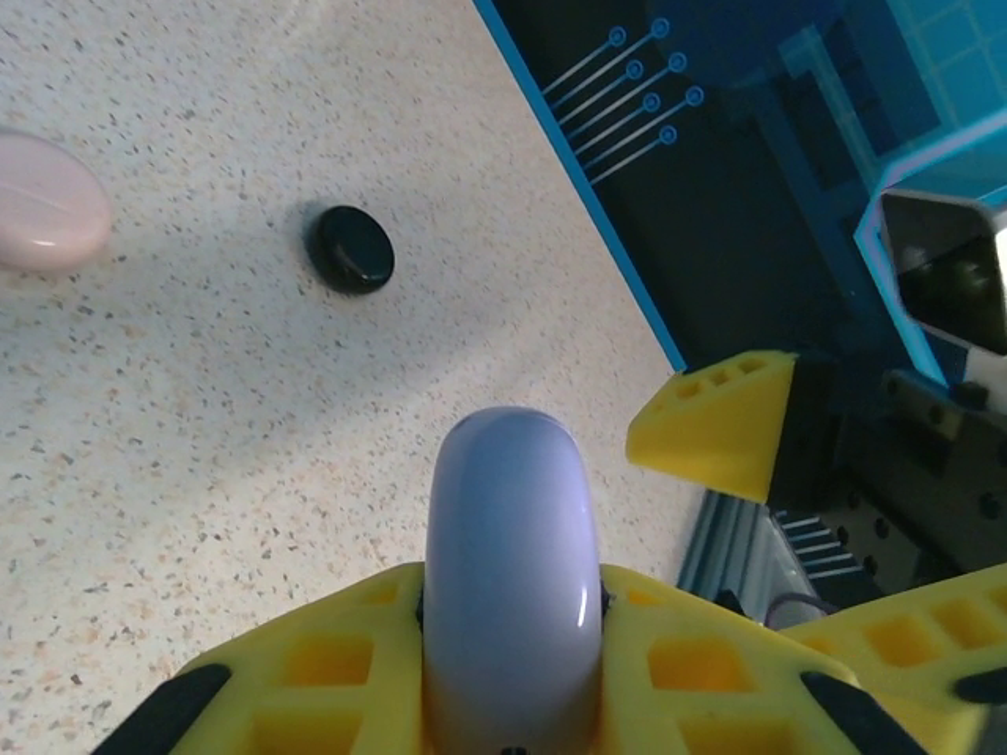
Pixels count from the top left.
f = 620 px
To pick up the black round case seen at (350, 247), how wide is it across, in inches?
1.8
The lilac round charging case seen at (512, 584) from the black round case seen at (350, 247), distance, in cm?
27.6
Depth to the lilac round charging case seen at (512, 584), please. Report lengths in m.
0.063
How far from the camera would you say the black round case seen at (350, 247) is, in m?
0.313
